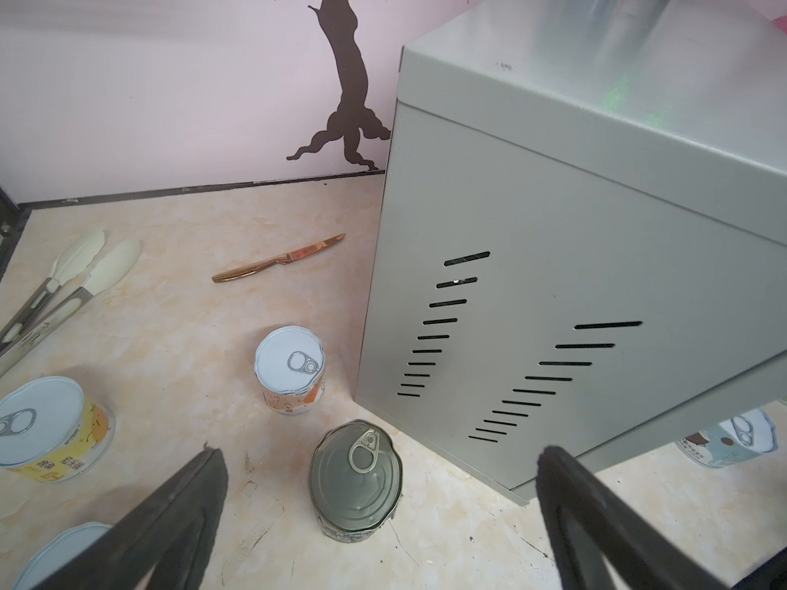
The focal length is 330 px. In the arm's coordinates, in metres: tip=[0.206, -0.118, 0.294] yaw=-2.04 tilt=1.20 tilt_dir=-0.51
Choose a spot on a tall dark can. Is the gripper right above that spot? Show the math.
Tall dark can: at (356, 480)
Going straight down, the gripper lands at: (348, 558)
Gap right in the picture ≈ 0.001 m
Gap up in the picture ≈ 0.038 m
Picture right, in the arm's axes = (cos(yaw), sin(yaw)) = (cos(-2.04), sin(-2.04)) = (-0.452, -0.892)
Picture up, in the arm's axes = (-sin(yaw), cos(yaw)) = (0.892, -0.452)
Move = gap right × picture right + gap up × picture up = 0.001 × (-0.452, -0.892) + 0.038 × (0.892, -0.452) = (0.033, -0.018) m
Target = tip + move = (0.206, -0.118) + (0.033, -0.018) = (0.239, -0.136) m
Length of the move = √(0.033² + (-0.018)²) = 0.038 m
Lined up (within 0.02 m)? 0.038 ≥ 0.02, so no
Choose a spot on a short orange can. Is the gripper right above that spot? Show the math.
Short orange can: at (292, 370)
Going straight down, the gripper lands at: (348, 558)
Gap right in the picture ≈ -0.067 m
Gap up in the picture ≈ 0.144 m
Picture right, in the arm's axes = (cos(yaw), sin(yaw)) = (cos(-2.04), sin(-2.04)) = (-0.452, -0.892)
Picture up, in the arm's axes = (-sin(yaw), cos(yaw)) = (0.892, -0.452)
Move = gap right × picture right + gap up × picture up = -0.067 × (-0.452, -0.892) + 0.144 × (0.892, -0.452) = (0.159, -0.005) m
Target = tip + move = (0.206, -0.118) + (0.159, -0.005) = (0.365, -0.123) m
Length of the move = √(0.159² + (-0.005)²) = 0.159 m
Lined up (within 0.02 m)? 0.159 ≥ 0.02, so no
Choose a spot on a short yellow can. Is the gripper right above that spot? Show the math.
Short yellow can: at (46, 434)
Going straight down, the gripper lands at: (348, 558)
Gap right in the picture ≈ -0.269 m
Gap up in the picture ≈ 0.078 m
Picture right, in the arm's axes = (cos(yaw), sin(yaw)) = (cos(-2.04), sin(-2.04)) = (-0.452, -0.892)
Picture up, in the arm's axes = (-sin(yaw), cos(yaw)) = (0.892, -0.452)
Move = gap right × picture right + gap up × picture up = -0.269 × (-0.452, -0.892) + 0.078 × (0.892, -0.452) = (0.191, 0.205) m
Target = tip + move = (0.206, -0.118) + (0.191, 0.205) = (0.397, 0.087) m
Length of the move = √(0.191² + 0.205²) = 0.280 m
Lined up (within 0.02 m)? 0.280 ≥ 0.02, so no
